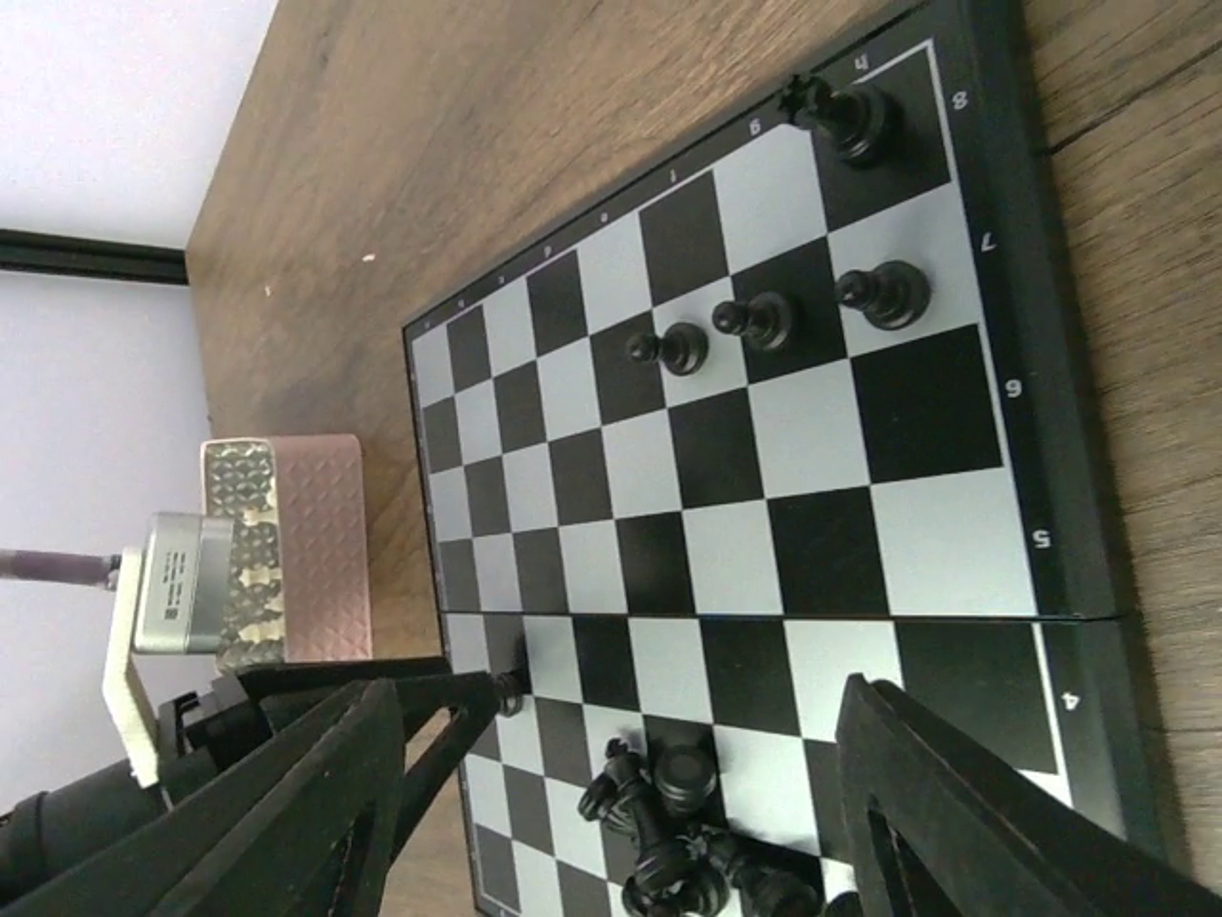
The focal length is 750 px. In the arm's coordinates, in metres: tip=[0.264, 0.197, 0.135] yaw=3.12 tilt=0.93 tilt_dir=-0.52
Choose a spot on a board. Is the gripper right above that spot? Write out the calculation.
Board: at (722, 539)
Going straight down, the gripper lands at: (986, 602)
Error right in the image ≈ -0.074 m
Error up in the image ≈ 0.005 m
Image right, in the arm's axes = (cos(yaw), sin(yaw)) = (cos(3.12), sin(3.12)) = (-1.000, 0.022)
Image up, in the arm's axes = (-sin(yaw), cos(yaw)) = (-0.022, -1.000)
Move = error right * image right + error up * image up = -0.074 * (-1.000, 0.022) + 0.005 * (-0.022, -1.000) = (0.074, -0.007) m
Goal = tip + move = (0.264, 0.197) + (0.074, -0.007) = (0.338, 0.190) m
Length of the move = sqrt(0.074^2 + (-0.007)^2) = 0.074 m
Lined up (within 0.02 m)? 0.074 >= 0.02, so no
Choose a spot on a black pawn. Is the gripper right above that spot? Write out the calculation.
Black pawn: at (888, 295)
Going straight down, the gripper lands at: (986, 602)
Error right in the image ≈ -0.016 m
Error up in the image ≈ 0.067 m
Image right, in the arm's axes = (cos(yaw), sin(yaw)) = (cos(3.12), sin(3.12)) = (-1.000, 0.022)
Image up, in the arm's axes = (-sin(yaw), cos(yaw)) = (-0.022, -1.000)
Move = error right * image right + error up * image up = -0.016 * (-1.000, 0.022) + 0.067 * (-0.022, -1.000) = (0.015, -0.067) m
Goal = tip + move = (0.264, 0.197) + (0.015, -0.067) = (0.279, 0.130) m
Length of the move = sqrt(0.015^2 + (-0.067)^2) = 0.069 m
Lined up (within 0.02 m)? 0.069 >= 0.02, so no
